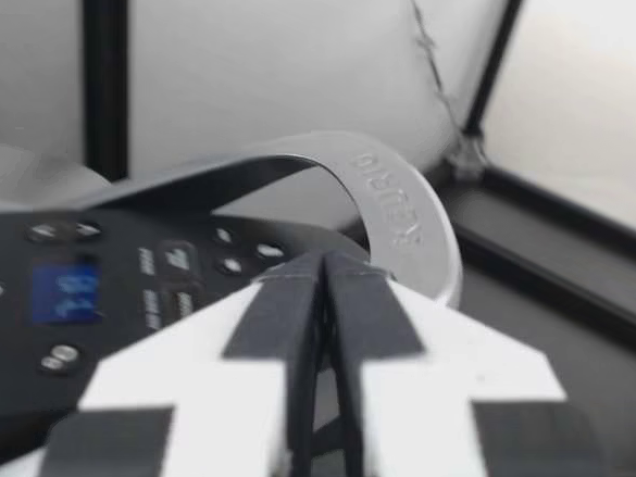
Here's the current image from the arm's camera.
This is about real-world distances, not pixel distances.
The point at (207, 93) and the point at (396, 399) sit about 42 centimetres from each other.
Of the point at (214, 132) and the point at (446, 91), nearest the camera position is the point at (214, 132).
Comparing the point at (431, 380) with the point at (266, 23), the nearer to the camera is the point at (431, 380).
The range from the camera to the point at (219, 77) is 46 centimetres.
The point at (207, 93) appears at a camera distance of 46 centimetres.
